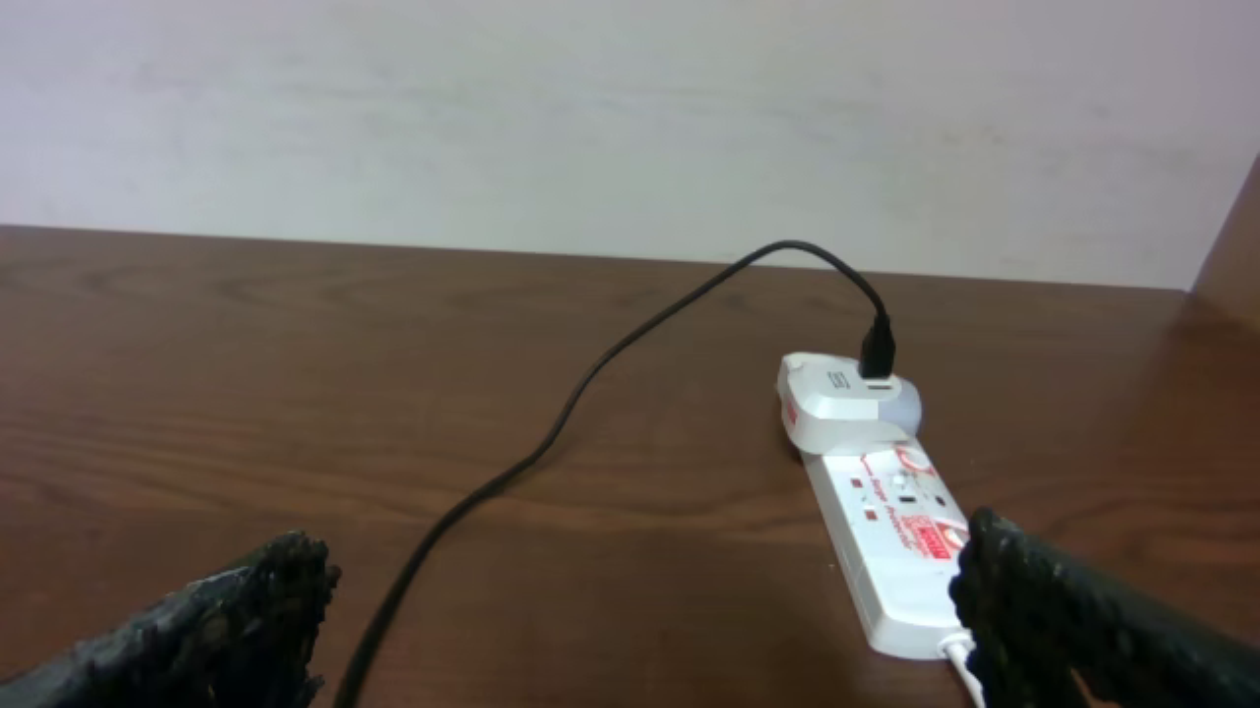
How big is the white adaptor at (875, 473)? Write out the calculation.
Physical span ≈ 15.8 cm
Edges: (831, 356), (944, 656)
Span in the image = √((944 - 831)² + (656 - 356)²) = 321 px
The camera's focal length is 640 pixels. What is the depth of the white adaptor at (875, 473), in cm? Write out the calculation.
Distance from the camera = focal length × physical span / span in the image = 640 × 15.8 / 321 = 31.5 cm
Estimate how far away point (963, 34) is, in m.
0.516
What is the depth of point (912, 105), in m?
0.545
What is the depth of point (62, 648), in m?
0.257
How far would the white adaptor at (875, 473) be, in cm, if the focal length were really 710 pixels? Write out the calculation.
Distance from the camera = focal length × physical span / span in the image = 710 × 15.8 / 321 = 34.9 cm
